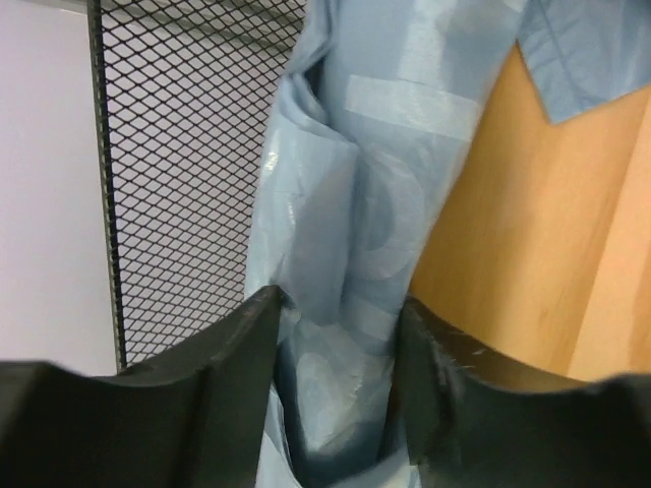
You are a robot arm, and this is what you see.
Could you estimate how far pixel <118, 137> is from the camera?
Approx. 23.8 cm.
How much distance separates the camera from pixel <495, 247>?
Approx. 12.4 cm.
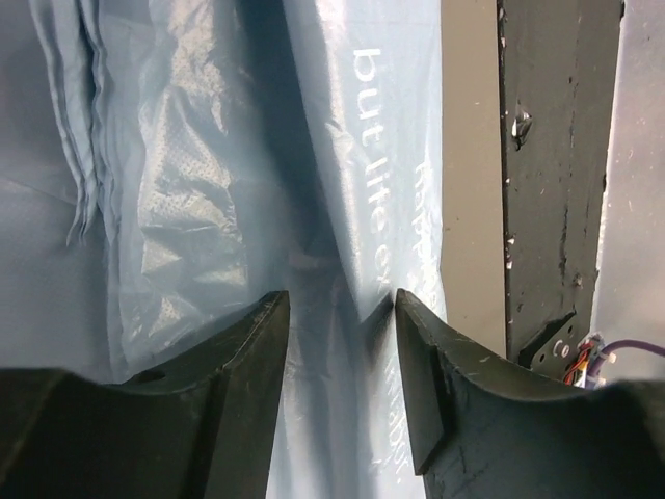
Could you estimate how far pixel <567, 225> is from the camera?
Approx. 27.7 cm.
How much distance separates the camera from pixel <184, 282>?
Approx. 12.6 cm.
